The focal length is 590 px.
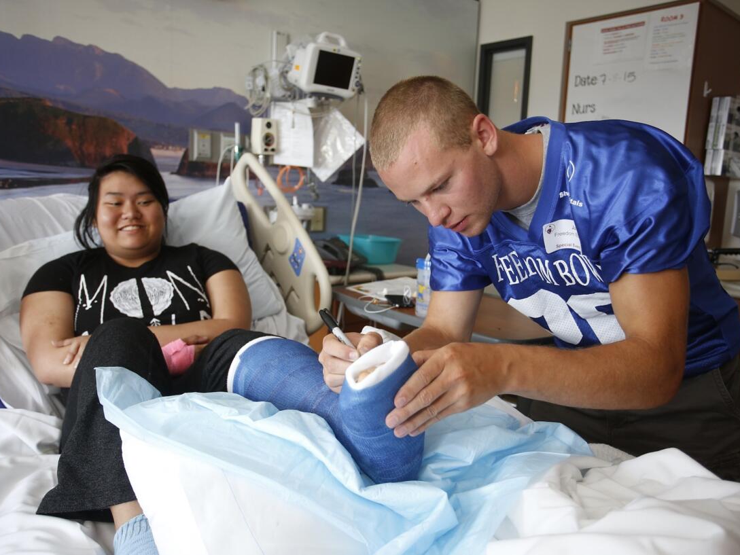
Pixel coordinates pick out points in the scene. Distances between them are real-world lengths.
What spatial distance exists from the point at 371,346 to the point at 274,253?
155 centimetres

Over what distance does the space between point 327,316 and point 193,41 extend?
6.26 feet

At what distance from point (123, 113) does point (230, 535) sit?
203 centimetres

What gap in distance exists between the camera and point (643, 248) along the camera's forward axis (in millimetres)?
942

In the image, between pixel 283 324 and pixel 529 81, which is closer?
pixel 283 324

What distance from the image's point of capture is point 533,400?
58.4 inches

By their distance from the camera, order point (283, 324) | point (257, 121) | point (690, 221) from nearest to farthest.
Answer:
point (690, 221) → point (283, 324) → point (257, 121)

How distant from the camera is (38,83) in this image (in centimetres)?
213

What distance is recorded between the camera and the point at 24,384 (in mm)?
1602

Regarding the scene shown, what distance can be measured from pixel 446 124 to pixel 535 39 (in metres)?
2.73

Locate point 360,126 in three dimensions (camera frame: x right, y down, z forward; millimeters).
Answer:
(-50, -796, 3101)

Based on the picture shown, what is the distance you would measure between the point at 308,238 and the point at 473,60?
6.81 feet

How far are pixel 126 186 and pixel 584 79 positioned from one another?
96.2 inches

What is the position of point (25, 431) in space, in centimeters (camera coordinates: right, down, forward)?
(-79, 35, 136)

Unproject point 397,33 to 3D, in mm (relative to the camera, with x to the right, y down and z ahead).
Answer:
(152, -1329, 3199)

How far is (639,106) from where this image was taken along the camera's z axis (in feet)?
9.55

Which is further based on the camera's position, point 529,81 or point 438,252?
point 529,81

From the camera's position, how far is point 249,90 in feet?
8.83

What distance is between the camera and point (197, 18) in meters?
2.49

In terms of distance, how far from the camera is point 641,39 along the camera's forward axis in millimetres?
2883

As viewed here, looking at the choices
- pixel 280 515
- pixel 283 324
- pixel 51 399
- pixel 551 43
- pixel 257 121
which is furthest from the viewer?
pixel 551 43

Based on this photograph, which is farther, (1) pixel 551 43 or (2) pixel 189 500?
(1) pixel 551 43

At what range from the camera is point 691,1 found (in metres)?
2.70
